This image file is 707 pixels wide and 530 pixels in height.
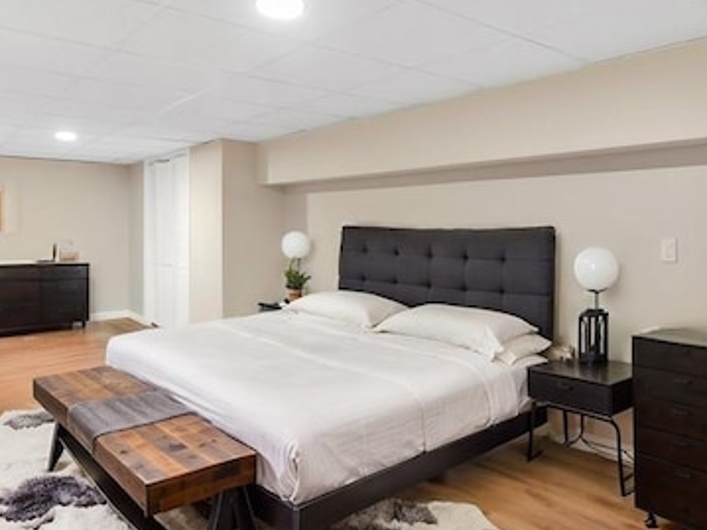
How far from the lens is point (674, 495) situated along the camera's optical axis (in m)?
2.52

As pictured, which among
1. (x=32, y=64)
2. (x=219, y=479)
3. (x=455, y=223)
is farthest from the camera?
(x=455, y=223)

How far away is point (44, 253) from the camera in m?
7.65

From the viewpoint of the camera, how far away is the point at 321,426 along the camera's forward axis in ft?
7.40

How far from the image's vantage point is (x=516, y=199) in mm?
3732

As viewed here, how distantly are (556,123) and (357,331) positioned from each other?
189 centimetres

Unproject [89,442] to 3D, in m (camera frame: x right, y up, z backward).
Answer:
(-1.07, -0.71, -2.41)

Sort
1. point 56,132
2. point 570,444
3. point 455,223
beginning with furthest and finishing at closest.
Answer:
1. point 56,132
2. point 455,223
3. point 570,444

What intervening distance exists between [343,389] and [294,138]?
322 centimetres

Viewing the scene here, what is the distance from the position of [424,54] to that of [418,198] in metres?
1.80

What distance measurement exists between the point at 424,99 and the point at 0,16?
2.43m

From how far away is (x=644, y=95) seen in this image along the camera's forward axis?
2.71m

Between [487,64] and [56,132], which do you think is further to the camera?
[56,132]

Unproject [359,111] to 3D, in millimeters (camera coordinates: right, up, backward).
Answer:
(52, 1162, -4136)

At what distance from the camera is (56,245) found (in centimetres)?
766

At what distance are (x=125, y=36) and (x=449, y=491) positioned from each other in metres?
2.73

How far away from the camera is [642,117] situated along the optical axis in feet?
8.96

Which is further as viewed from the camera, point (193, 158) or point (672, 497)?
point (193, 158)

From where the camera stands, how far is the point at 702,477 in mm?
2422

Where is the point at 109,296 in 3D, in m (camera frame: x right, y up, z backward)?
(-3.45, -0.41, -8.20)

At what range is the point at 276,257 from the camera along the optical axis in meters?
5.93

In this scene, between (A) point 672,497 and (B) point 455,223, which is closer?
(A) point 672,497

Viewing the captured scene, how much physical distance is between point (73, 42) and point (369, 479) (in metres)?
2.38
